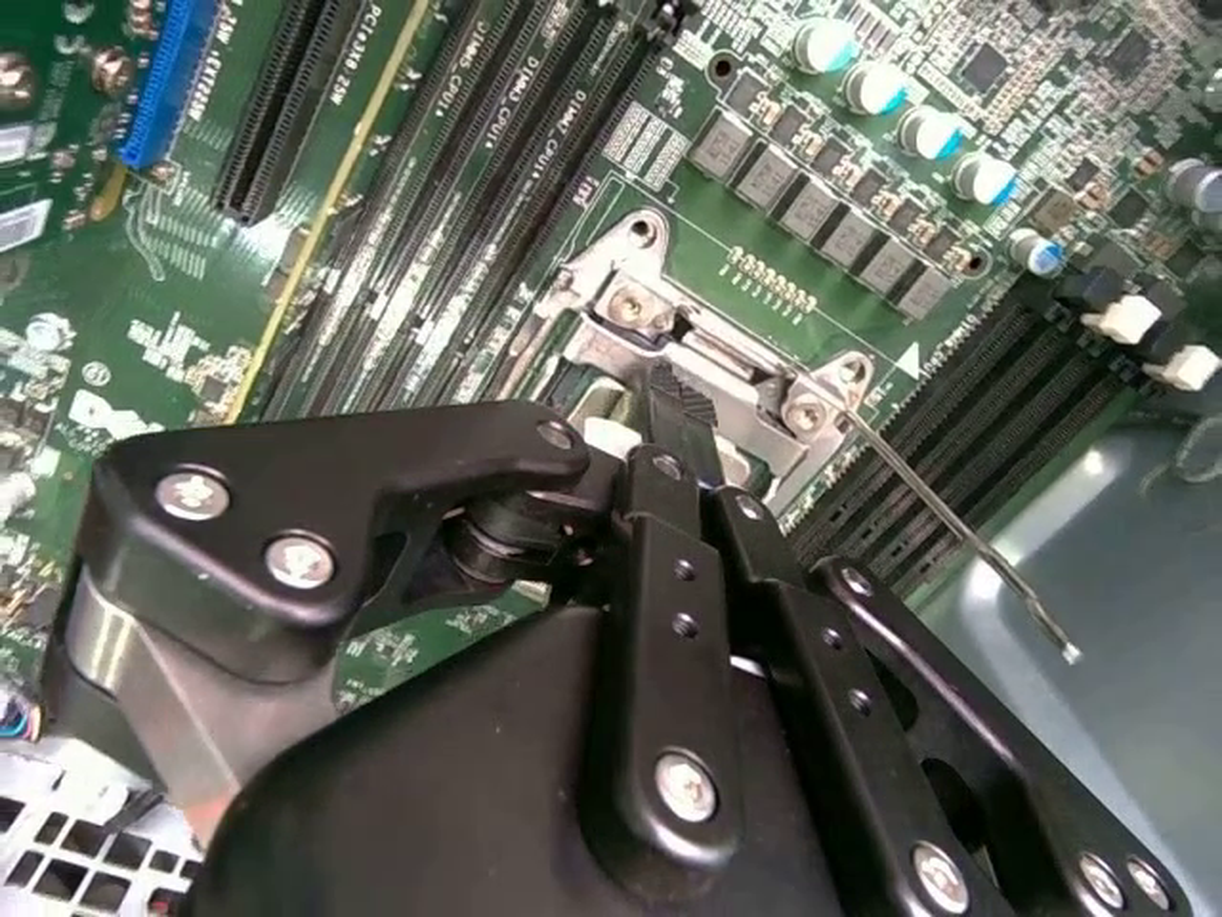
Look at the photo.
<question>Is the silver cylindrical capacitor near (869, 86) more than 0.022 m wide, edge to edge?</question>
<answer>no</answer>
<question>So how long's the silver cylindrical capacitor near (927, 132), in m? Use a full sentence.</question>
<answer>A ruler laid along the silver cylindrical capacitor near (927, 132) would read about 0.012 m.</answer>
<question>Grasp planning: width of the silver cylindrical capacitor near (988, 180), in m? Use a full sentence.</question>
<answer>For the silver cylindrical capacitor near (988, 180), the width is 0.012 m.</answer>
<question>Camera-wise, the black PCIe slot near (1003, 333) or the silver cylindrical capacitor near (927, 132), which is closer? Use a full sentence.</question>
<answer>Out of the black PCIe slot near (1003, 333) and the silver cylindrical capacitor near (927, 132), closest to the camera is the silver cylindrical capacitor.</answer>
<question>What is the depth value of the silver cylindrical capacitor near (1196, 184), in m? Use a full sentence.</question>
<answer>From the look of it, the silver cylindrical capacitor near (1196, 184) is 0.143 m from the camera.</answer>
